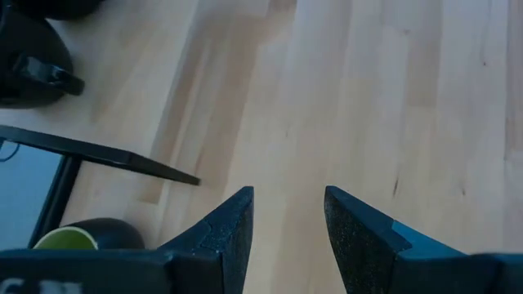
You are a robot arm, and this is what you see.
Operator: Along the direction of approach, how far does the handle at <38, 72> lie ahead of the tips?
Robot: Roughly 13.1cm ahead of the tips.
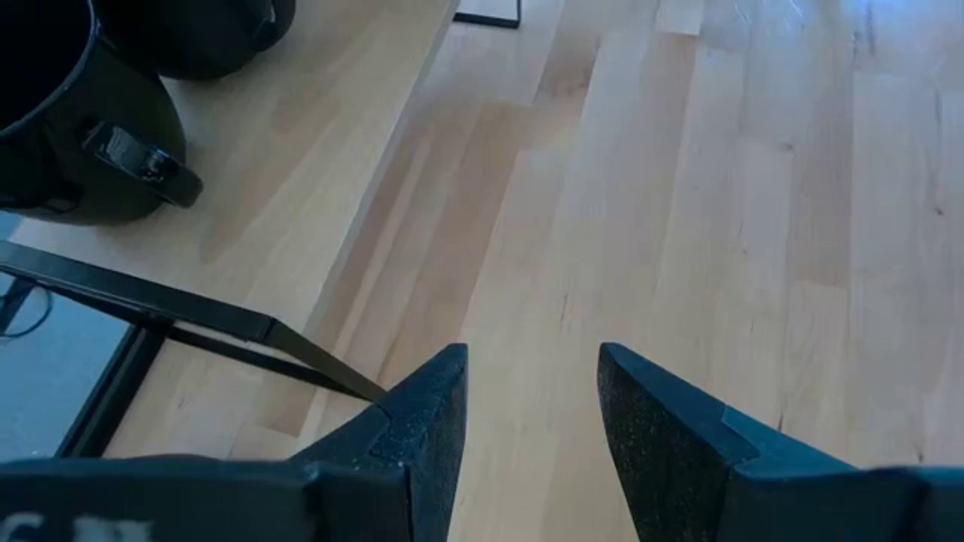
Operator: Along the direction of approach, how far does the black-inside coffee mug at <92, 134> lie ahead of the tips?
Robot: Roughly 12.3cm ahead of the tips.
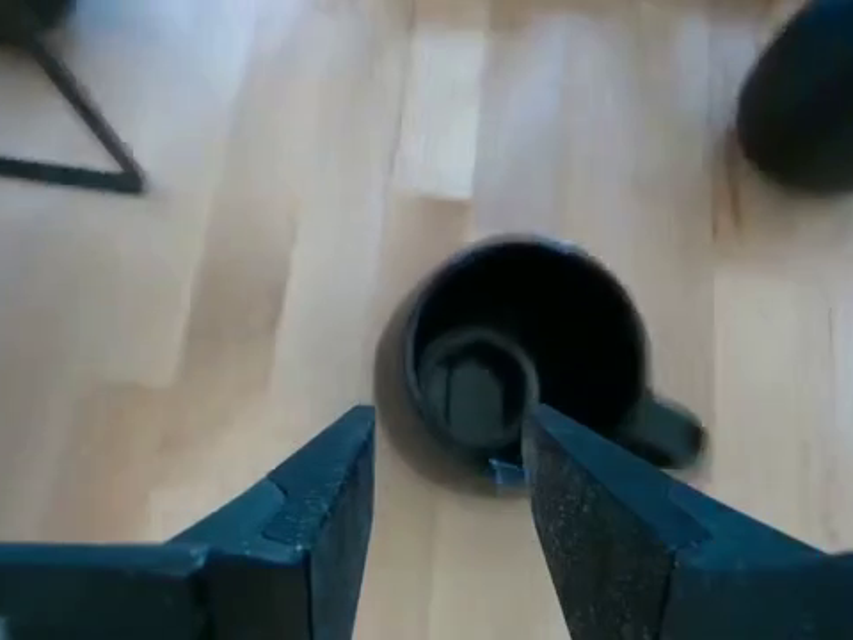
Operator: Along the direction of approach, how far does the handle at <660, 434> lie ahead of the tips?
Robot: Roughly 9.9cm ahead of the tips.
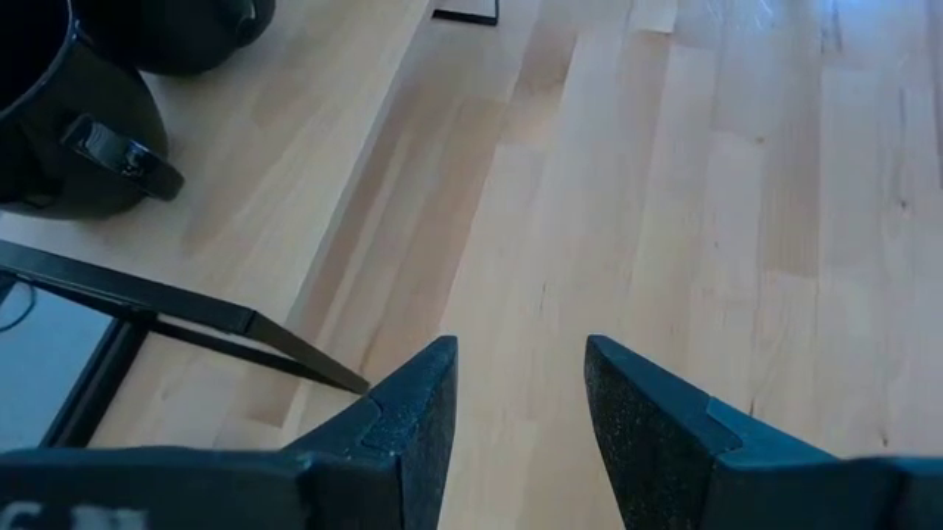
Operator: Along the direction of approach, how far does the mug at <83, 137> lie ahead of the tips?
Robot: Roughly 12.0cm ahead of the tips.
